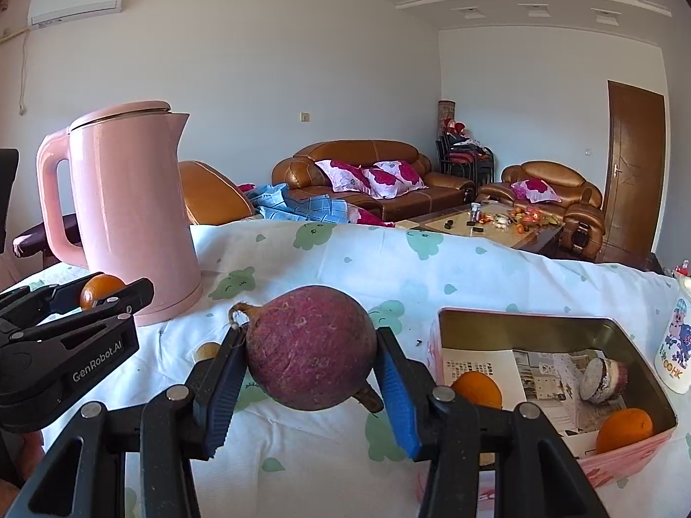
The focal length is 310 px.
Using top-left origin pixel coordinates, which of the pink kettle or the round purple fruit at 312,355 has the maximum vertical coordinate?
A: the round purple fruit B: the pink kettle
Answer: A
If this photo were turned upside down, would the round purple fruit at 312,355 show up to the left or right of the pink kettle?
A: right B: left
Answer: B
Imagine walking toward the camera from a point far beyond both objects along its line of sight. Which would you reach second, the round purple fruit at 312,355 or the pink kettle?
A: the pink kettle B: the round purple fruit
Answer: B
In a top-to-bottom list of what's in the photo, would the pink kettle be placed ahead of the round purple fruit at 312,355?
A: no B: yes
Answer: B
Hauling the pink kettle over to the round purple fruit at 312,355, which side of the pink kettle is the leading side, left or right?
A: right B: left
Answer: A
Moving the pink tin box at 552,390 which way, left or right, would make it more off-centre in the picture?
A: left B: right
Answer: B
